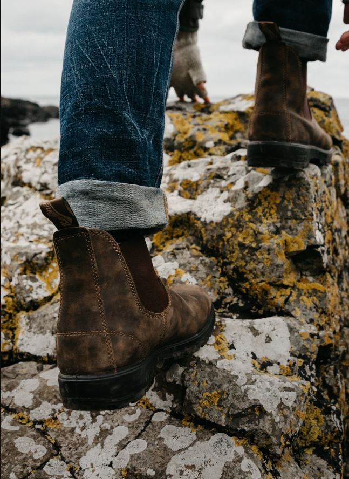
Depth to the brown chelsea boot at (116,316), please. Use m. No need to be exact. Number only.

0.55

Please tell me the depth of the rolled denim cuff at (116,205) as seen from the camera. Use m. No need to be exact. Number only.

0.51

